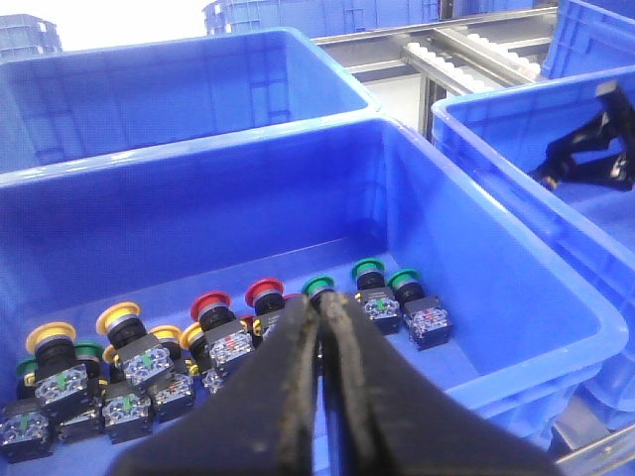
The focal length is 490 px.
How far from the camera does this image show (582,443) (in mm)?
375

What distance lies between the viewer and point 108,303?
0.51 metres

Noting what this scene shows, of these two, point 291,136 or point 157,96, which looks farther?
point 157,96

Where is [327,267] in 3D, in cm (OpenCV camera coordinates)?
(1.1, 5.9, 55.9)

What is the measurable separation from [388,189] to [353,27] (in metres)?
1.17

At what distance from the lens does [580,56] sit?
890 mm

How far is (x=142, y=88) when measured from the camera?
2.359ft

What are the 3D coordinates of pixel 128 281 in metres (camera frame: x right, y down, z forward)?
(-0.201, 0.069, 0.516)

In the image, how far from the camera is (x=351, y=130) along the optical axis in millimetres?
506

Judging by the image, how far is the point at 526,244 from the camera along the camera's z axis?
0.35 m

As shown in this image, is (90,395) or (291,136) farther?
(291,136)

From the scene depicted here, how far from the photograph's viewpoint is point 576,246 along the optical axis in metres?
0.38

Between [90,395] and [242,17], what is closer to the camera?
[90,395]

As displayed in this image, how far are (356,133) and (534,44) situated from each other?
105.3cm

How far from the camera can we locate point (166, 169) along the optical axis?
17.97 inches

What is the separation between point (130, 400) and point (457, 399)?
0.901 feet

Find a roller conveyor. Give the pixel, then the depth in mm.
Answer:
[476, 48], 1123 mm

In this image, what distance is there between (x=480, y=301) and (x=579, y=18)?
0.70 meters
